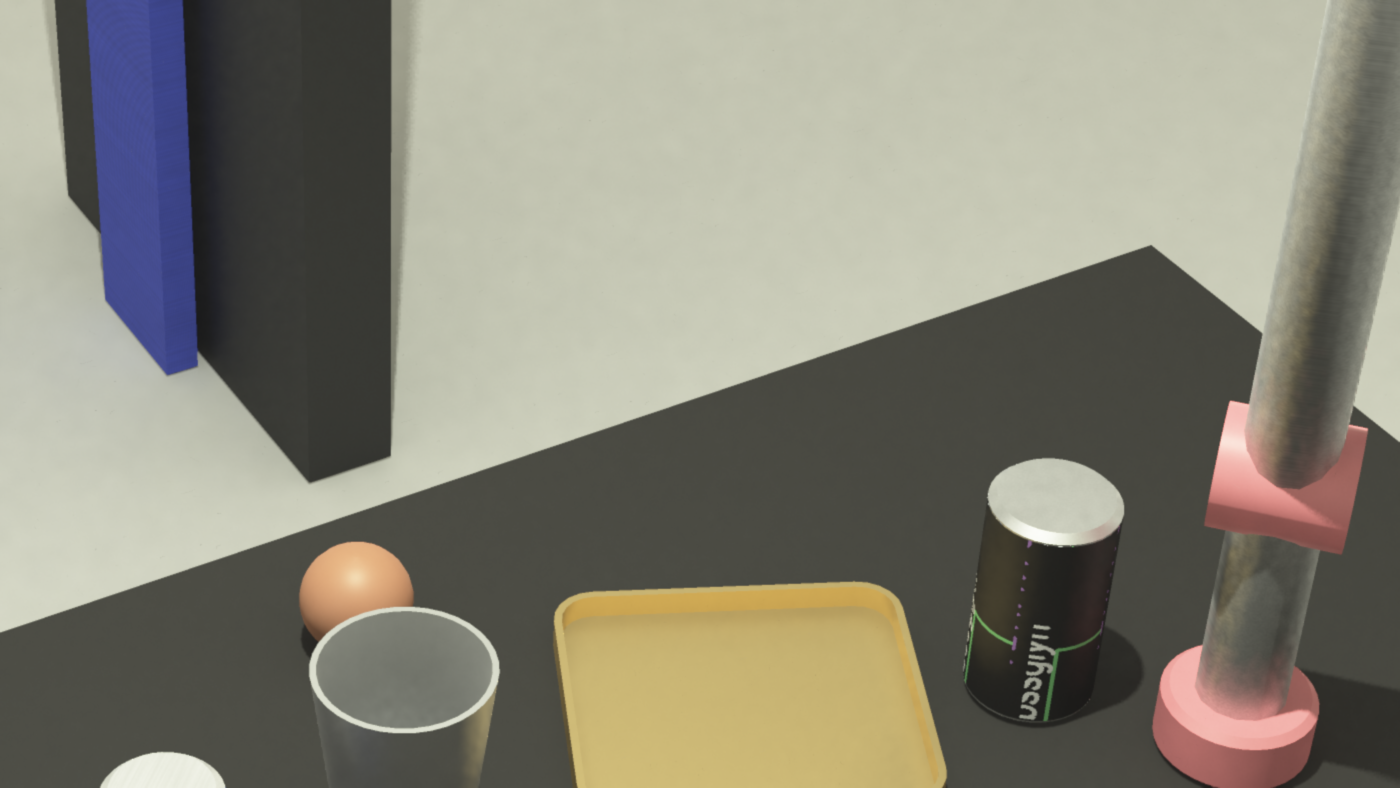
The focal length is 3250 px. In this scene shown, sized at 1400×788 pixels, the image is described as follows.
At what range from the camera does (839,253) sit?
3.524m

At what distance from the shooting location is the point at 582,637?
5.405 feet

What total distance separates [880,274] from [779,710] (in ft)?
6.272

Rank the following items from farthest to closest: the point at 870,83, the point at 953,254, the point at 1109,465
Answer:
the point at 870,83, the point at 953,254, the point at 1109,465

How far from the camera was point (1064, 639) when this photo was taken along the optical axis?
5.195 ft

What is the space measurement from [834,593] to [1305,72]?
2.364 meters

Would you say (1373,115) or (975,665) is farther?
(975,665)

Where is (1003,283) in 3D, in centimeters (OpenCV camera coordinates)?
(32.6, -11.9, 349.6)

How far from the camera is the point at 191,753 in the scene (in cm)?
156.8

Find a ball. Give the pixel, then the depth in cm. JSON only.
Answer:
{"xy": [351, 585], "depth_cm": 159.5}

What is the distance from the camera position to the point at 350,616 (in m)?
1.595

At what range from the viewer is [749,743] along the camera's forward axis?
159.2cm

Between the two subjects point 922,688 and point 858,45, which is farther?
point 858,45

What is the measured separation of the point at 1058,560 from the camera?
1.552 metres

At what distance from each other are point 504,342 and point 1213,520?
1.903 metres

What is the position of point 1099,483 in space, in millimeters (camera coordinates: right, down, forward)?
(194, 43, 1580)

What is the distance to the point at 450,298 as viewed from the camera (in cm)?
341.4

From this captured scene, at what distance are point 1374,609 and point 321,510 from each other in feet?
5.201
